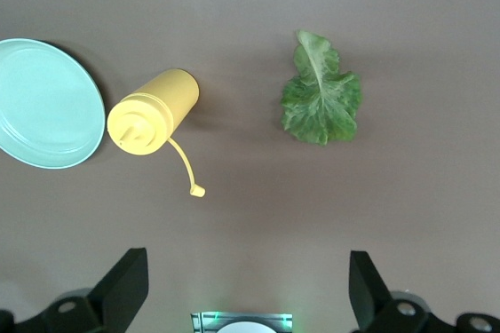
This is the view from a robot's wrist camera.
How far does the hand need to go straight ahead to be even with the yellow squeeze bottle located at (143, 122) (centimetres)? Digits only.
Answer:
18.6
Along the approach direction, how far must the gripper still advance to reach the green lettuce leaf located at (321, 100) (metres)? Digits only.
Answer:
0.332
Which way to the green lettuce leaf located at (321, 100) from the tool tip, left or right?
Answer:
right
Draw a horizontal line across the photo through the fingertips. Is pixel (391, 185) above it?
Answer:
yes
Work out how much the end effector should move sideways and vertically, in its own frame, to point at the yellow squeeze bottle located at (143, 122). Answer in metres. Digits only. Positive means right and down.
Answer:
(-0.119, -0.050)
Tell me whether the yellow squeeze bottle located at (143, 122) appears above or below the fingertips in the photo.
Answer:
above
